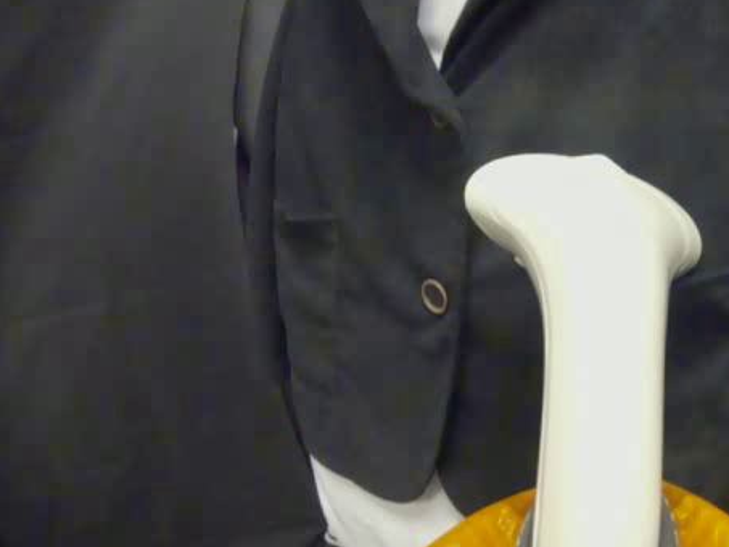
Question: How far does the point at (245,449) lie from the point of view of this shot, in meters?
Answer: Approximately 1.154 meters.

Question: What's the camera-distance offset of the point at (266,533) beyond the point at (536,113), in meters?
Answer: 0.986 meters, approximately.

Question: Would the point at (377,505) be more than 0.3 meters from the camera in this shot? True or false?
Answer: true

Question: Camera-wise, the point at (427,483) or the point at (609,332), which is closer?
Answer: Looks like the point at (609,332).

Question: In three-dimensional space, how far apart are the point at (245,449) and the point at (536,113), in meters?
Answer: I'd say 1.133 meters.

